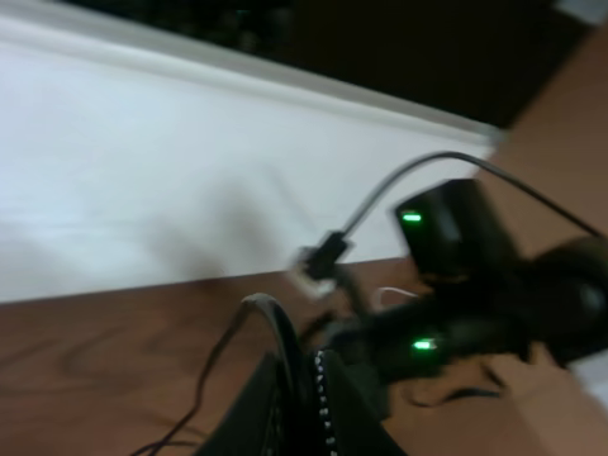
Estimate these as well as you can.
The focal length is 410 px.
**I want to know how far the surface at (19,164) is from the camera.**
0.40 metres

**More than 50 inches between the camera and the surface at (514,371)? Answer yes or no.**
No

